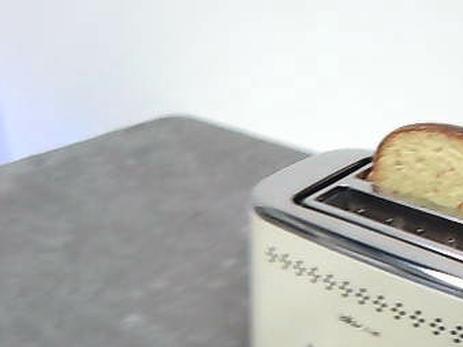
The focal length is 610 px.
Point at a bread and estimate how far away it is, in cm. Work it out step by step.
Location: (436, 165)
Edges: (433, 208), (451, 126)
Apparent size = √((451 - 433)² + (208 - 126)²) = 84 px
Actual size ≈ 5.9 cm
Distance = focal length × actual size / apparent size = 610 × 5.9 / 84 = 42.8 cm
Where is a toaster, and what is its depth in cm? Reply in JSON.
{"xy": [454, 323], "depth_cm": 36.2}
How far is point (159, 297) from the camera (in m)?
0.643
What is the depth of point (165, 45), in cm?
109.6
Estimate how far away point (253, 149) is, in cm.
101.0
